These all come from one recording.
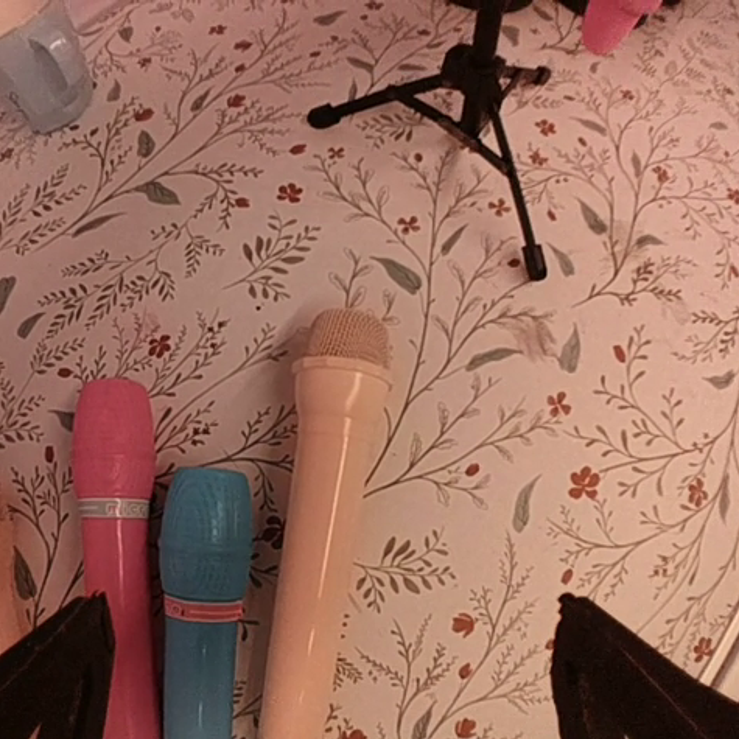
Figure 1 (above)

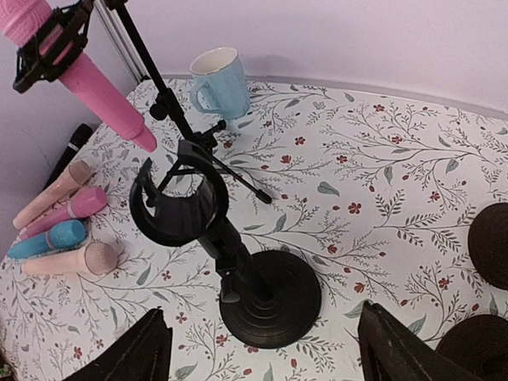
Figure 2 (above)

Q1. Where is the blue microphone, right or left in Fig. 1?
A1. Left.

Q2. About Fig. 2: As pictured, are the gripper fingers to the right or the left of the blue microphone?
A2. Right.

